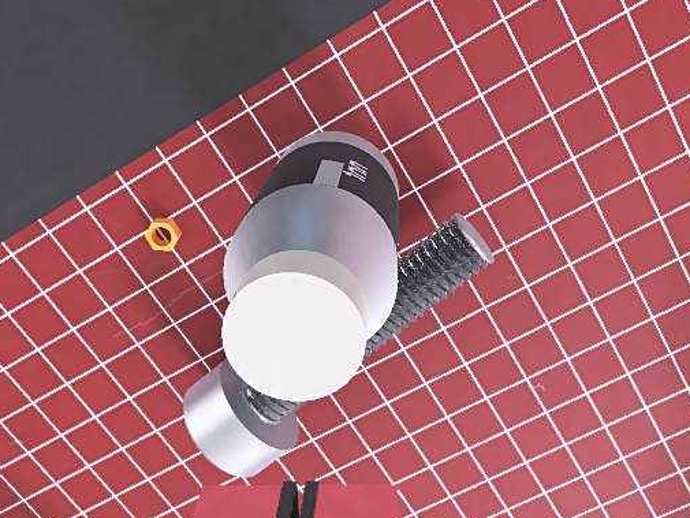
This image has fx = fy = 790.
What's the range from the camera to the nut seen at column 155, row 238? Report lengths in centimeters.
26.9
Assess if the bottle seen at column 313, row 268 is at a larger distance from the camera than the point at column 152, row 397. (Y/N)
N.
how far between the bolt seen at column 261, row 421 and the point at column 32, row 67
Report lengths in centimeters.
13.3
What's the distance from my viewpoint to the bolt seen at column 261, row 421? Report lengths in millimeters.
262
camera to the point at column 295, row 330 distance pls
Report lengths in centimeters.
16.3
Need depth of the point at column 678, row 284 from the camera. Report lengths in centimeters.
26.4
